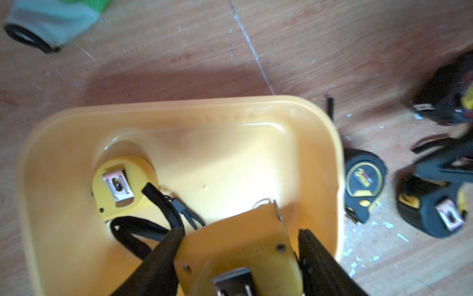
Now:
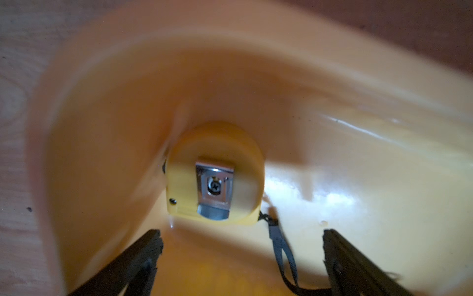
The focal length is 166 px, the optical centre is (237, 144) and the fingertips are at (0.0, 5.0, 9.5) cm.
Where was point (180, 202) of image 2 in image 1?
[106, 208]
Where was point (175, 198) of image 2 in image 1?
[102, 207]
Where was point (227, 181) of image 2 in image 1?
[121, 177]
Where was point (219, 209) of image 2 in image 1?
[127, 198]
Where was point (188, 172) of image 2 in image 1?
[102, 186]
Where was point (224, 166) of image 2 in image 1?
[116, 170]
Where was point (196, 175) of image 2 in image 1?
[107, 185]
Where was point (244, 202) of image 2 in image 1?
[140, 187]
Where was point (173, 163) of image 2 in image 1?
[93, 185]
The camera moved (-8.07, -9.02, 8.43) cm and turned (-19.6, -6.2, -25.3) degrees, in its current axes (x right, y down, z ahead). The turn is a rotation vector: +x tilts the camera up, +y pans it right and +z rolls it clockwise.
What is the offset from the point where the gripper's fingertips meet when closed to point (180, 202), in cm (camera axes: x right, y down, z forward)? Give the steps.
In image 1: (106, 208)
Lens distortion: small
Corrected for the turn = (106, 208) rotated by (19.6, 6.2, 25.3) degrees = (133, 96)
Disparity in y = 96 − 202 = -106 px
Pixels from centre = 96 − 144 = -48 px
Depth = (focal length × move down − pixels from centre × move ahead) ÷ disparity = (166 × (-9.02) − (-48) × 8.43) ÷ (-106) = (-1497.32 − (-404.64)) ÷ (-106) = -1092.68 ÷ (-106) = 10.3 cm
Right of the camera ≈ -3.6 cm
Down from the camera ≈ 3.4 cm
From the fingertips = (right, down, depth) − fingertips = (-3.6, 3.4, 10.3) − (0.0, 5.0, 9.5) = (-3.6, -1.6, 0.8) cm
Would closing now pinch that exact spot? no
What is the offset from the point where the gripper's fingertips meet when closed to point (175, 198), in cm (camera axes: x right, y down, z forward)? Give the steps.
In image 1: (102, 207)
Lens distortion: small
Corrected for the turn = (102, 207) rotated by (19.6, 6.2, 25.3) degrees = (130, 93)
Disparity in y = 93 − 198 = -105 px
Pixels from centre = 93 − 144 = -51 px
Depth = (focal length × move down − pixels from centre × move ahead) ÷ disparity = (166 × (-9.02) − (-51) × 8.43) ÷ (-105) = (-1497.32 − (-429.93)) ÷ (-105) = -1067.39 ÷ (-105) = 10.2 cm
Right of the camera ≈ -3.8 cm
Down from the camera ≈ 3.1 cm
From the fingertips = (right, down, depth) − fingertips = (-3.8, 3.1, 10.2) − (0.0, 5.0, 9.5) = (-3.8, -1.9, 0.7) cm
Would closing now pinch that exact spot? maybe
